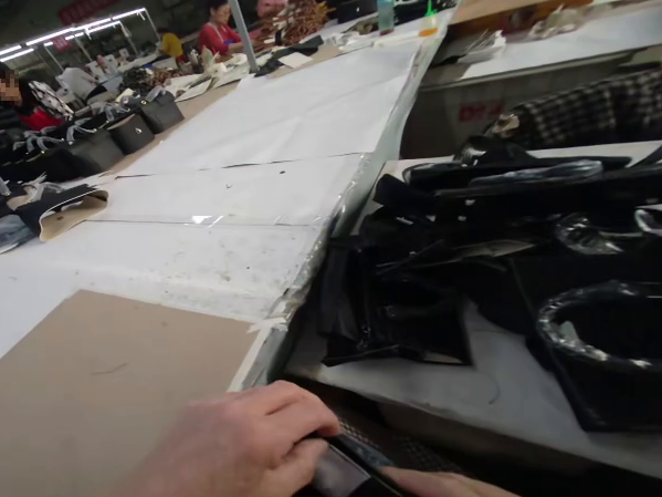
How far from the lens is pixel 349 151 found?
0.954 metres

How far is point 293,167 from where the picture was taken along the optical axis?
0.912 metres

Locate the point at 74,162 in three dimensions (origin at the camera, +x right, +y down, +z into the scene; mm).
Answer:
(-993, -469, 1152)

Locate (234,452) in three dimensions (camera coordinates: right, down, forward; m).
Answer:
(-0.047, 0.138, 0.164)

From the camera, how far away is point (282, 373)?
0.545 metres

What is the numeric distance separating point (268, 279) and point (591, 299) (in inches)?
14.93

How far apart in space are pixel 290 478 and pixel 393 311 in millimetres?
413

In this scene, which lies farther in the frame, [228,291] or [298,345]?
[298,345]

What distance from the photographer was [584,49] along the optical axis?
61.38 inches

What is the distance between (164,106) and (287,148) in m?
0.958

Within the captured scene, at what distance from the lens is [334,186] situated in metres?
0.774

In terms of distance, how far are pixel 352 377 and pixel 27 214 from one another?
3.265ft

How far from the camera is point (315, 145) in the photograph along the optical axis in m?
1.007

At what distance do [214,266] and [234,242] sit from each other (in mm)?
84

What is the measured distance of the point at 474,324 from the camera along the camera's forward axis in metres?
0.597

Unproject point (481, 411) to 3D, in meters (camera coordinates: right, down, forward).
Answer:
(0.171, 0.265, 0.496)

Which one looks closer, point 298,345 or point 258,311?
point 258,311

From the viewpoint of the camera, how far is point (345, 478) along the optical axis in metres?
0.235

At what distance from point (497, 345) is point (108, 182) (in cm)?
119.5

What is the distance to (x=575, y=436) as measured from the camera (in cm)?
47.4
